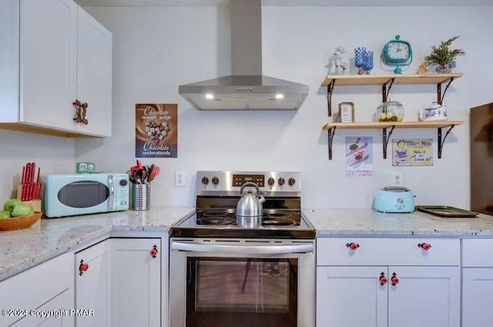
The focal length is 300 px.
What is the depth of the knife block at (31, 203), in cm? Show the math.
Edge pixels: (17, 189), (41, 208)
Real size ≈ 17.5 cm
Apparent size = √((41 - 17)² + (208 - 189)²) = 31 px
Distance = focal length · real size / apparent size = 300 · 17.5 / 31 = 169.4 cm
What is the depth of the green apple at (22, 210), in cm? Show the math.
Edge pixels: (11, 212), (32, 210)
Real size ≈ 10.4 cm
Apparent size = √((32 - 11)² + (212 - 210)²) = 21 px
Distance = focal length · real size / apparent size = 300 · 10.4 / 21 = 148.6 cm
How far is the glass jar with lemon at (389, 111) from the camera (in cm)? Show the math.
Edge pixels: (375, 111), (403, 111)
Real size ≈ 19.2 cm
Apparent size = 403 - 375 = 28 px
Distance = focal length · real size / apparent size = 300 · 19.2 / 28 = 205.7 cm
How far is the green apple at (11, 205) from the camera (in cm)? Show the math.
Edge pixels: (3, 210), (18, 199)
Real size ≈ 9.2 cm
Apparent size = √((18 - 3)² + (210 - 199)²) = 19 px
Distance = focal length · real size / apparent size = 300 · 9.2 / 19 = 145.3 cm
